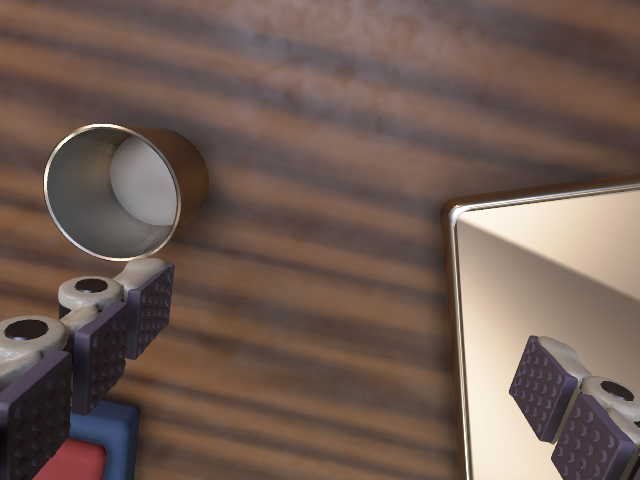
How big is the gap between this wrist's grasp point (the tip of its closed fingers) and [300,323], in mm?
297

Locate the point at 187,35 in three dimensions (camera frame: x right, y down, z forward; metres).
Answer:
(-0.110, -0.170, 0.370)

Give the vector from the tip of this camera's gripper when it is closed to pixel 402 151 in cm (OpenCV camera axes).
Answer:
(6.4, -10.6, 24.1)

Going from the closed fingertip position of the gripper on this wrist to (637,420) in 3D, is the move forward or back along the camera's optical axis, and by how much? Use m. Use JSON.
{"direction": "back", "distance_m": 0.035}

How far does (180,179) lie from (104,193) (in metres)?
0.11

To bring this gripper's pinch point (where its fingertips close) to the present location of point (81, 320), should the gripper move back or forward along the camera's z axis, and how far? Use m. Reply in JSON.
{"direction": "back", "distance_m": 0.045}

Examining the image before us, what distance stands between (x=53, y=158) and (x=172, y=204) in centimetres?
10.7

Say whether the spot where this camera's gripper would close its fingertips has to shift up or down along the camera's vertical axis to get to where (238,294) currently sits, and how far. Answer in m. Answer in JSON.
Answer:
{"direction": "down", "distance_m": 0.024}

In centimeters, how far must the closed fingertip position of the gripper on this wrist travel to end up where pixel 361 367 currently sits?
31.9

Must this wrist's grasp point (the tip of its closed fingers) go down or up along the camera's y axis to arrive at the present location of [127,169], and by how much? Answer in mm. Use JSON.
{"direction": "up", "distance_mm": 92}

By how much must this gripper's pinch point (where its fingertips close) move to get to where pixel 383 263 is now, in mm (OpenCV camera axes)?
(51, -7, 270)

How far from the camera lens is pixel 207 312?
0.44 metres

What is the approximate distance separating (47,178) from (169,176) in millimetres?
99

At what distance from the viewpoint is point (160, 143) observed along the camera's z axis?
32.0cm

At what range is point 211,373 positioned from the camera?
458 mm

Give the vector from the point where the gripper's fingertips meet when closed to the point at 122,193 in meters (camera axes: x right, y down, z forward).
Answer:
(-0.186, -0.071, 0.254)

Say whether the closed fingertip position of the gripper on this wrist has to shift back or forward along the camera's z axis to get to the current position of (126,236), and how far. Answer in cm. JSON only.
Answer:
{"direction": "forward", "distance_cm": 22.4}

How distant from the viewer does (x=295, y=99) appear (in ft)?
1.25

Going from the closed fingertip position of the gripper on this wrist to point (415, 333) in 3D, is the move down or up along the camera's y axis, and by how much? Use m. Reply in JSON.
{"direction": "down", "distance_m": 0.062}

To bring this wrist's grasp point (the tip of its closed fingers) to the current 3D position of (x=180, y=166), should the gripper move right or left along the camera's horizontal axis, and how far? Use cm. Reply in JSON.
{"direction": "left", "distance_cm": 11.2}
